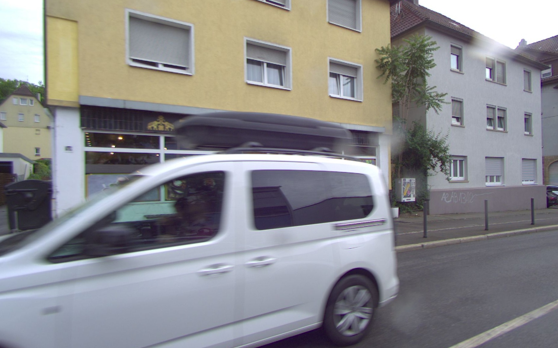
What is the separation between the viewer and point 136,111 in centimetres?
888

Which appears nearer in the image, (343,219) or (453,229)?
(343,219)

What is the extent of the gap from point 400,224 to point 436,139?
467 inches

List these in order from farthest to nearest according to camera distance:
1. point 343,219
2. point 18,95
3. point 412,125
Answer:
point 18,95 → point 412,125 → point 343,219

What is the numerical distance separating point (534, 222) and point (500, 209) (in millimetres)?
7296

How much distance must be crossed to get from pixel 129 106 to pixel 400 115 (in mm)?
11110

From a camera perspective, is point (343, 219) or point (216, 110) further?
point (216, 110)

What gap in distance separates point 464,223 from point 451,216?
2883 millimetres

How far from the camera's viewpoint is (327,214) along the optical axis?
2918 mm

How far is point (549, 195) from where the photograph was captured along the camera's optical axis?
2300cm

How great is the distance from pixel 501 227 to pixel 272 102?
8.28 metres

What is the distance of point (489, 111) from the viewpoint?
61.1 feet

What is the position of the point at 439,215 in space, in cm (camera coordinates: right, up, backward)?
(716, -177, -1375)

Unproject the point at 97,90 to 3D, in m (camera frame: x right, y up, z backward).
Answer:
(-4.73, 2.11, -8.30)

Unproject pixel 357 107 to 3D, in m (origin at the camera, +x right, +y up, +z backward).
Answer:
(3.26, 2.64, -12.90)

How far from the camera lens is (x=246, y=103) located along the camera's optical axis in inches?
410

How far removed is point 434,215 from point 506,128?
34.9 feet

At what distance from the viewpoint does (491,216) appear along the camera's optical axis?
13668mm

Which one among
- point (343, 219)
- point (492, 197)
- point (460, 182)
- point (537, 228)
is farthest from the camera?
point (492, 197)

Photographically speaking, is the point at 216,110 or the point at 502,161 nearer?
the point at 216,110

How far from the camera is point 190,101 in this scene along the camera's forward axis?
31.1 ft

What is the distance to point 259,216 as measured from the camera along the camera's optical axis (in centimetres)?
302

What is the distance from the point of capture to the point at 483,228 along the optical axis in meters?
9.34
